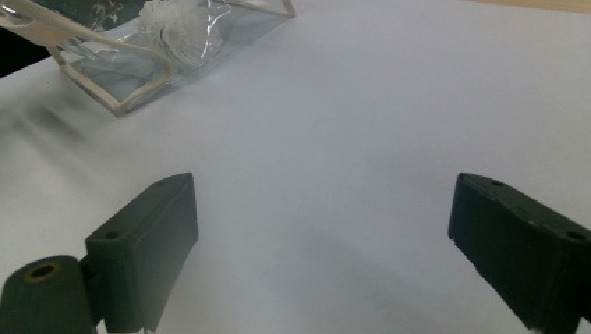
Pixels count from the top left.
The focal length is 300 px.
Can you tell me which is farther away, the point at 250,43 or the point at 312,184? The point at 250,43
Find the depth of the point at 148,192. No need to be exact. 8 centimetres
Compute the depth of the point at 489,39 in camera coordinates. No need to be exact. 27 centimetres
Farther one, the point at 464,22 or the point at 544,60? The point at 464,22
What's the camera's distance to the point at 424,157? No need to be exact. 20 centimetres
